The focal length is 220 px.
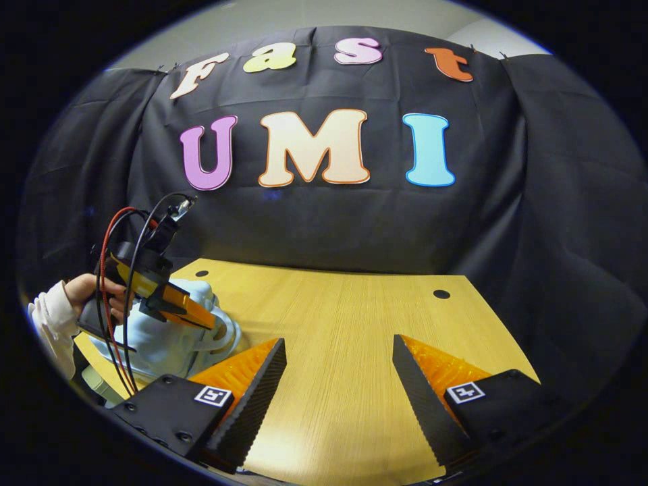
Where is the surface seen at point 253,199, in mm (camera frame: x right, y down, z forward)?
(-251, -175, 727)

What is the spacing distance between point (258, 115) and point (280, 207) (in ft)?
1.381

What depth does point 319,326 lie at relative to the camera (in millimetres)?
491

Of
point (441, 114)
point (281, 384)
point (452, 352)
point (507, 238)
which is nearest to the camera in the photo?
point (281, 384)

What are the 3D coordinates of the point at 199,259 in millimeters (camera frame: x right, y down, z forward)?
(-568, 80, 867)

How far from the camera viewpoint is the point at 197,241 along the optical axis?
822 millimetres

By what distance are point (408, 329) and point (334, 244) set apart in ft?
1.312

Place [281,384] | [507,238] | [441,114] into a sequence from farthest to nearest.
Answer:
[507,238] > [441,114] > [281,384]

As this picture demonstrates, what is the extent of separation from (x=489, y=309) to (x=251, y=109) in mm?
1126

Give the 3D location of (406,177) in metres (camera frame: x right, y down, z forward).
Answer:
(0.265, -0.248, 0.645)

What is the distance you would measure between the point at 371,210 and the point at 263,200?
371mm

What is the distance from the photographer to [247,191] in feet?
2.363

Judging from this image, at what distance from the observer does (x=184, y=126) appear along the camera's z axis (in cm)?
67.5

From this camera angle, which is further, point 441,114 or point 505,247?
point 505,247

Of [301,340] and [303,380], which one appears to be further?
[301,340]

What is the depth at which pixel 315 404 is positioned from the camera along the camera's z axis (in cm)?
26.9

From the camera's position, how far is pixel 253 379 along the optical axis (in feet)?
0.285

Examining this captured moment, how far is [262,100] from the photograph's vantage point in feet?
2.071

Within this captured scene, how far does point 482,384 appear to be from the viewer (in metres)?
0.055

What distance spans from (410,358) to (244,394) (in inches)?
3.81

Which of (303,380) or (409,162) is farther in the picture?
(409,162)

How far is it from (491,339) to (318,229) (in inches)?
25.48

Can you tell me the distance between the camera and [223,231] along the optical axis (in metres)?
0.785
